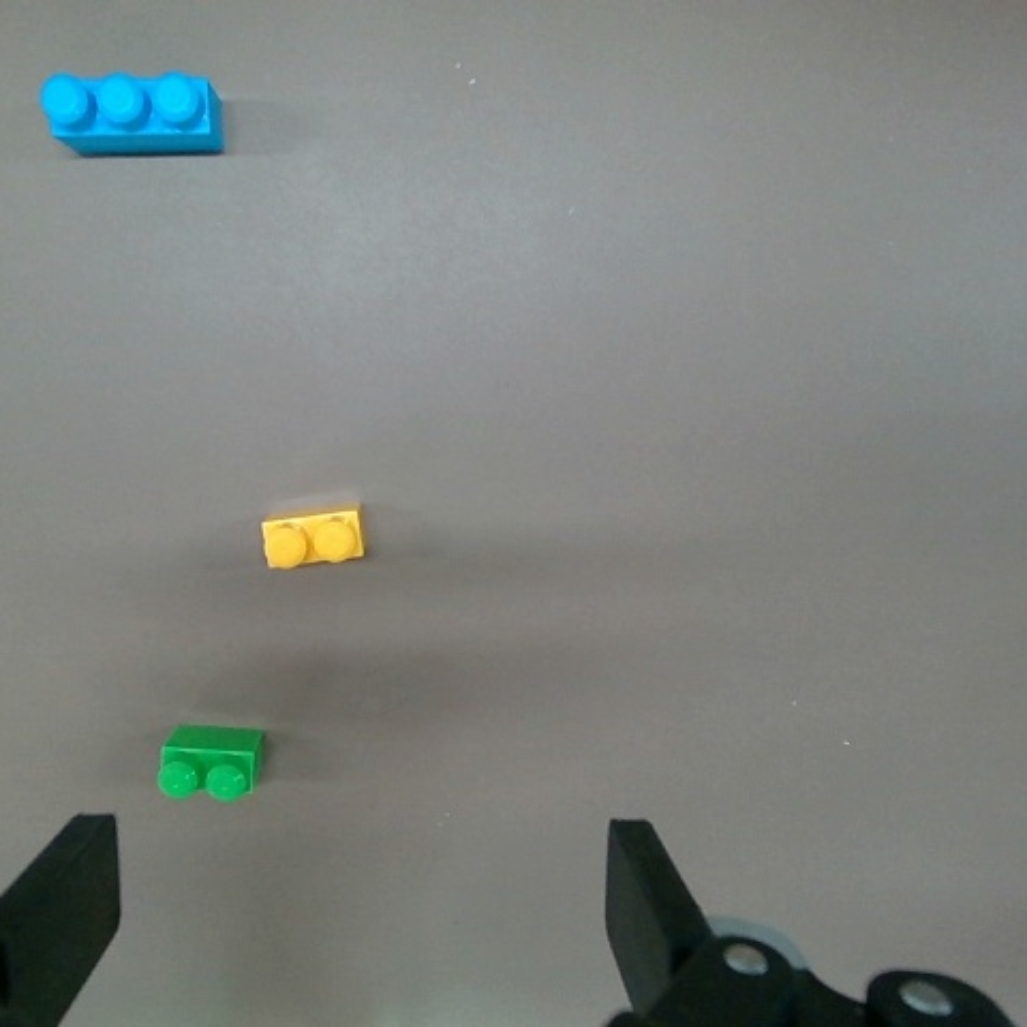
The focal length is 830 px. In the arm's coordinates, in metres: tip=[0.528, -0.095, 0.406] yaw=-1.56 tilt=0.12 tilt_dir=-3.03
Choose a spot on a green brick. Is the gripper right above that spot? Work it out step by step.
Green brick: at (215, 760)
Where the gripper would land: (395, 487)
Error right in the picture ≈ -0.128 m
Error up in the picture ≈ -0.177 m
Picture right, in the arm's axes = (cos(yaw), sin(yaw)) = (cos(-1.56), sin(-1.56)) = (0.011, -1.000)
Picture up, in the arm's axes = (-sin(yaw), cos(yaw)) = (1.000, 0.011)
Move = error right · picture right + error up · picture up = -0.128 · (0.011, -1.000) + (-0.177) · (1.000, 0.011) = (-0.178, 0.126) m
Goal = tip + move = (0.528, -0.095) + (-0.178, 0.126) = (0.350, 0.031) m
Length of the move = √((-0.178)² + 0.126²) = 0.218 m
Lined up (within 0.02 m)? 0.218 ≥ 0.02, so no
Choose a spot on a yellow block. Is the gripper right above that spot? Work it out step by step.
Yellow block: at (324, 535)
Where the gripper would land: (395, 487)
Error right in the picture ≈ -0.046 m
Error up in the picture ≈ -0.023 m
Picture right, in the arm's axes = (cos(yaw), sin(yaw)) = (cos(-1.56), sin(-1.56)) = (0.011, -1.000)
Picture up, in the arm's axes = (-sin(yaw), cos(yaw)) = (1.000, 0.011)
Move = error right · picture right + error up · picture up = -0.046 · (0.011, -1.000) + (-0.023) · (1.000, 0.011) = (-0.024, 0.046) m
Goal = tip + move = (0.528, -0.095) + (-0.024, 0.046) = (0.504, -0.049) m
Length of the move = √((-0.024)² + 0.046²) = 0.052 m
Lined up (within 0.02 m)? 0.052 ≥ 0.02, so no
